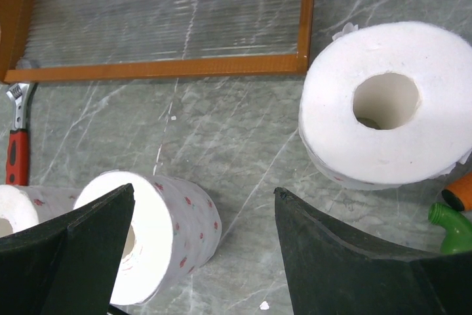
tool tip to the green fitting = 235 millimeters.
